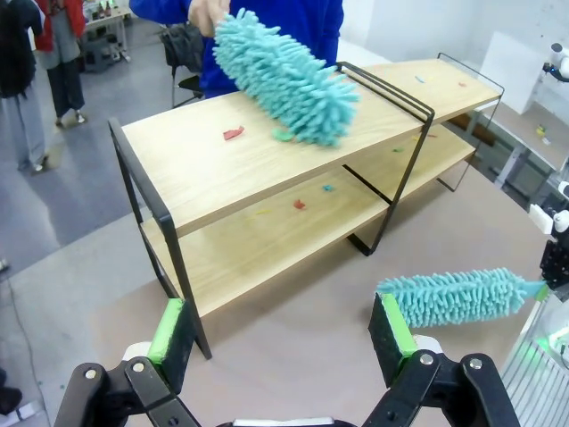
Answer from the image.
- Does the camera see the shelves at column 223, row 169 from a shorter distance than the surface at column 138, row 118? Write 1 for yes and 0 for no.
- 1
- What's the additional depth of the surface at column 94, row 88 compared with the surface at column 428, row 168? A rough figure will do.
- Seen from the camera, the surface at column 94, row 88 lies further off than the surface at column 428, row 168 by about 7 feet.
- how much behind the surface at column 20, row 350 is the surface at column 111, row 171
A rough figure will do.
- The surface at column 111, row 171 sits deeper in the scene than the surface at column 20, row 350, by 3 feet.
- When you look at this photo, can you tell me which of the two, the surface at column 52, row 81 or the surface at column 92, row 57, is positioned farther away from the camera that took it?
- Of the pair the surface at column 52, row 81 and the surface at column 92, row 57, the one farther out is the surface at column 92, row 57.
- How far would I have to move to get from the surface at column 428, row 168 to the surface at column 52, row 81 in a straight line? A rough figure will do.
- The 3D distance between the surface at column 428, row 168 and the surface at column 52, row 81 comes to 8 feet.
